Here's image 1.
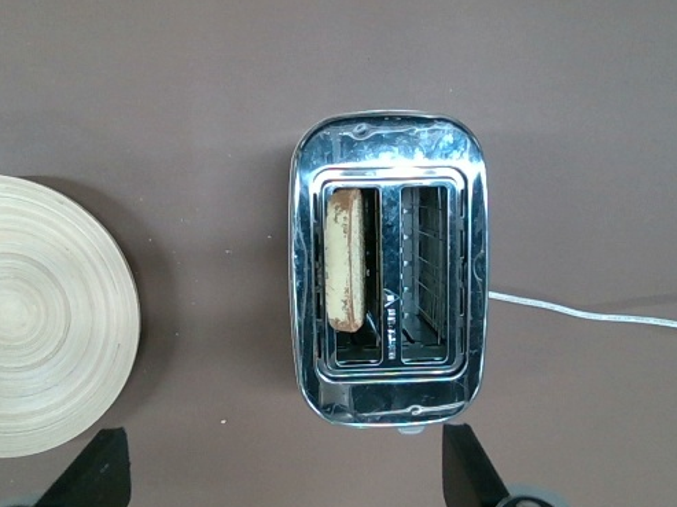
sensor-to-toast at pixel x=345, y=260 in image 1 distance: 0.410 m
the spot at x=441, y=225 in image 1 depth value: 0.436 m
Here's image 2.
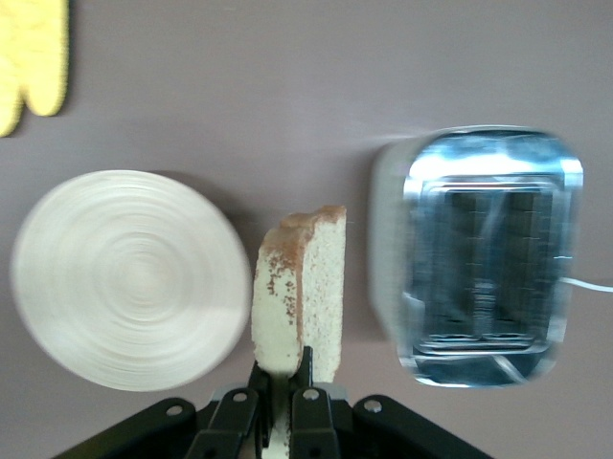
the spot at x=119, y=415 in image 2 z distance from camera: 0.558 m
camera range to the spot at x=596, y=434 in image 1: 0.629 m
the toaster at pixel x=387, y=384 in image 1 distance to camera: 0.422 m
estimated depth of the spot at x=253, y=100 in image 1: 0.568 m
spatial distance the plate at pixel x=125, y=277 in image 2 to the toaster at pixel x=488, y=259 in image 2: 0.446 m
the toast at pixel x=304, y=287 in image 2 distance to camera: 0.136 m
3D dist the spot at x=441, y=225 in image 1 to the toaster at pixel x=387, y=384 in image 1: 0.134 m
